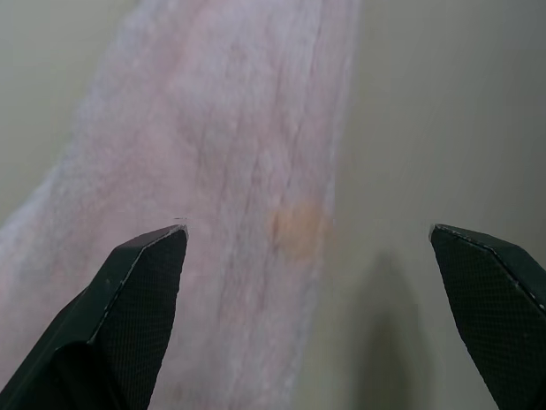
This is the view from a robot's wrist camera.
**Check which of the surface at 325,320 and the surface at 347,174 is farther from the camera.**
surface at 347,174

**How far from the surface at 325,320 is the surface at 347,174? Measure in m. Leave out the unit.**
0.052

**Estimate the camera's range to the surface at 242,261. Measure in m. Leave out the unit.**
0.113

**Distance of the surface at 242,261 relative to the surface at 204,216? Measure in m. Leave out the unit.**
0.022

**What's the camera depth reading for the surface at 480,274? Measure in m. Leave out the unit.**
0.076

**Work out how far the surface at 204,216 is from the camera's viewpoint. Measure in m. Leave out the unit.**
0.121

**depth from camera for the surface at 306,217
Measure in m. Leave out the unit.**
0.120

